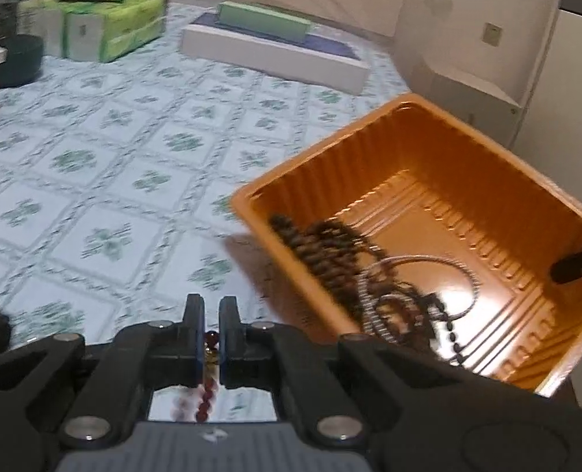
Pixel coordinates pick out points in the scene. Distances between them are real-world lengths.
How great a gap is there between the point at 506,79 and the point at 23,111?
6.102 feet

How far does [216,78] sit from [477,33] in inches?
56.22

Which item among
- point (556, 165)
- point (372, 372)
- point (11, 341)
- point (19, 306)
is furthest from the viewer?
point (556, 165)

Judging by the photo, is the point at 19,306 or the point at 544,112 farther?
the point at 544,112

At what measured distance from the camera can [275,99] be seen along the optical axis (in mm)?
645

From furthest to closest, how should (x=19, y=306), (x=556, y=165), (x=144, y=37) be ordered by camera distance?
(x=556, y=165) > (x=144, y=37) > (x=19, y=306)

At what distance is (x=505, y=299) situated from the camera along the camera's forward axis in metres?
0.31

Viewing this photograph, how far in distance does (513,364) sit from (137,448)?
0.29 meters

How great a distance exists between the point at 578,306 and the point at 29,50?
693 millimetres

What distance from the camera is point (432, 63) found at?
60.35 inches

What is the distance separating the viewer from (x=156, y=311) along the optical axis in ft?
0.89

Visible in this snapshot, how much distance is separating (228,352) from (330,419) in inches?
1.62

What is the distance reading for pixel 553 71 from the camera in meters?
1.44

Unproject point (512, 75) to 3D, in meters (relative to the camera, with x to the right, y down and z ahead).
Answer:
(1.016, -0.674, 1.645)

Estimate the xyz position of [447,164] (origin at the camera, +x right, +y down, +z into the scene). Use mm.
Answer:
(141, -60, 363)

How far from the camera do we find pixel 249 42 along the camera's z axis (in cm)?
70.1

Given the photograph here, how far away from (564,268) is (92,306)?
0.34 metres

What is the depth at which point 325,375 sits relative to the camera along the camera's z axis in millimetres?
81

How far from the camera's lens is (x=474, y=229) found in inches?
13.97

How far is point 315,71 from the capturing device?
732 millimetres

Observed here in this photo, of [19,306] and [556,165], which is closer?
[19,306]

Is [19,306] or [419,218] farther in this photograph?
[419,218]

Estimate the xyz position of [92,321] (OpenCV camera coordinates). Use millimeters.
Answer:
(-123, 56, 248)
